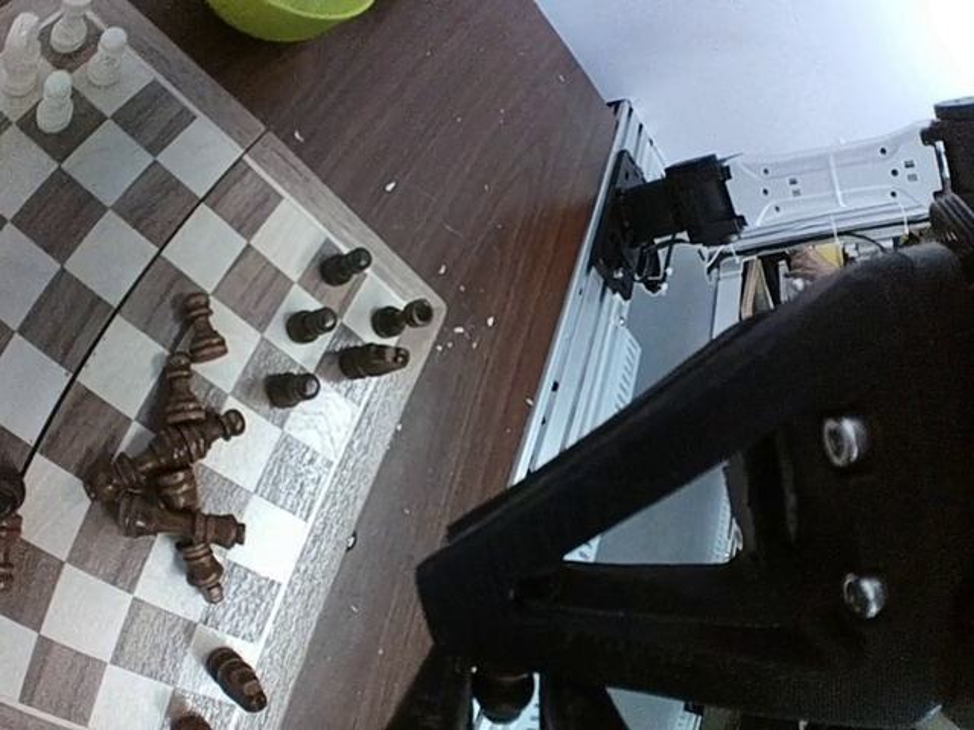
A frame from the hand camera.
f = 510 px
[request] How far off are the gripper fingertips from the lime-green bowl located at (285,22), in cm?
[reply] 28.1 cm.
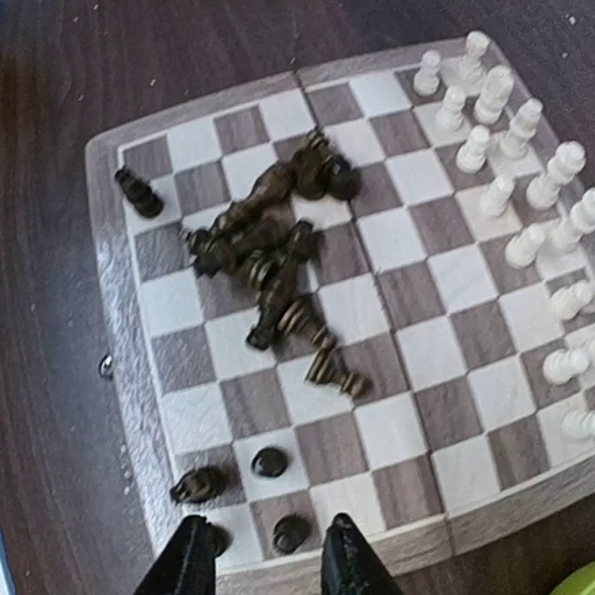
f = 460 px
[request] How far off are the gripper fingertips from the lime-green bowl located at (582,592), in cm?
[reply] 17.2 cm.
